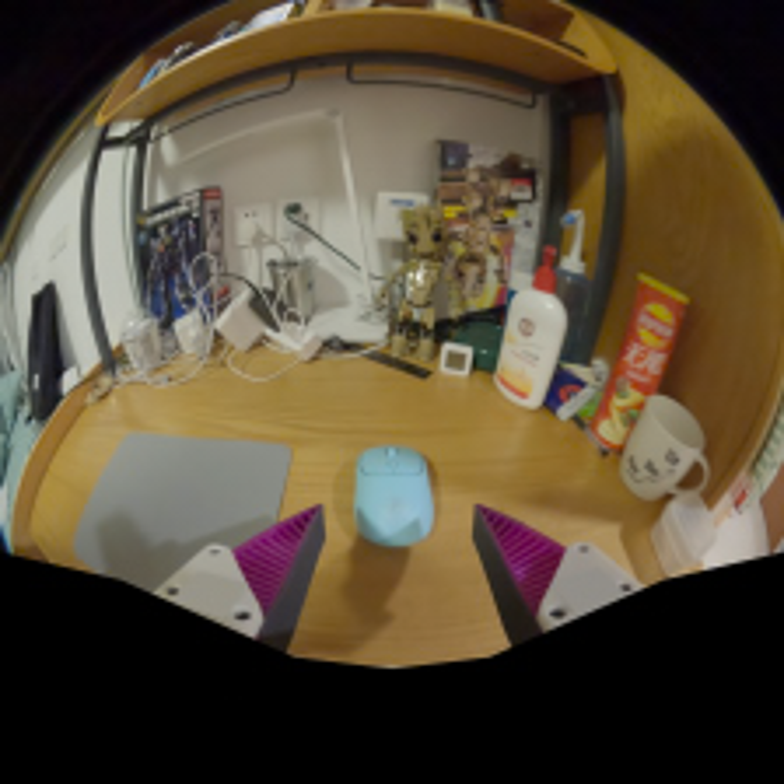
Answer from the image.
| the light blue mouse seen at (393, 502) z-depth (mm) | 227 |
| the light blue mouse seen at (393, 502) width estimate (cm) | 6.0 |
